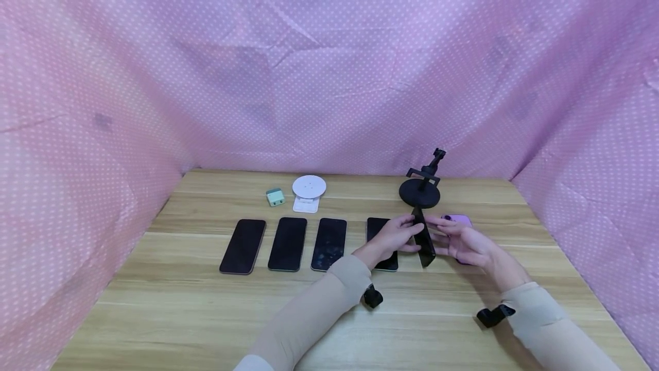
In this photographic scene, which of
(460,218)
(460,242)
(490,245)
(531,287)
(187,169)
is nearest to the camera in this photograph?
(531,287)

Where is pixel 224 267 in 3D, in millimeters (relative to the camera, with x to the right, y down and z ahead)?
(-232, 193, 511)

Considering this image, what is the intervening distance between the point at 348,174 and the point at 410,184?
18.6 cm

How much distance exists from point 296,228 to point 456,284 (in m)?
0.378

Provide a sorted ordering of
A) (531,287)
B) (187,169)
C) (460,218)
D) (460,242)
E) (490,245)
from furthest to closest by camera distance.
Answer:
(187,169), (460,218), (460,242), (490,245), (531,287)

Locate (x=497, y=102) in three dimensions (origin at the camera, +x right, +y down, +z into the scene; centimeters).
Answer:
(36.7, -20.7, 53.2)

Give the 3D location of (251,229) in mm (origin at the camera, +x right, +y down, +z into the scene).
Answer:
(-196, 115, 576)

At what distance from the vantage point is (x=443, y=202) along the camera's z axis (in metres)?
0.676

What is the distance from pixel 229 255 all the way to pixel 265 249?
0.078 m

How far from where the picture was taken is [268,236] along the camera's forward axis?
1.863ft

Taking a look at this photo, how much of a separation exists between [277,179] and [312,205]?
15.1cm

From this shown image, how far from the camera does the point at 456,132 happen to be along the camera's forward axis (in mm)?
611

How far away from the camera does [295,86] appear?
1.717ft

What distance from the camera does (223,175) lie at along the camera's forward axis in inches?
28.58

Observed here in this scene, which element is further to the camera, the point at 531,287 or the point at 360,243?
the point at 360,243

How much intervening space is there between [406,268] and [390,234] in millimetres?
110

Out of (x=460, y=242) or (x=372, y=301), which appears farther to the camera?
(x=460, y=242)

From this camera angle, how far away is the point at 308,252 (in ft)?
1.780

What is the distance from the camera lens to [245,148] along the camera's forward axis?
656 millimetres

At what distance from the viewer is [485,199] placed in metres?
0.674

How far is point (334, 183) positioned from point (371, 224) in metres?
0.195

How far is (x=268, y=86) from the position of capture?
0.524 meters

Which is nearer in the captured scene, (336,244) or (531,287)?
(531,287)
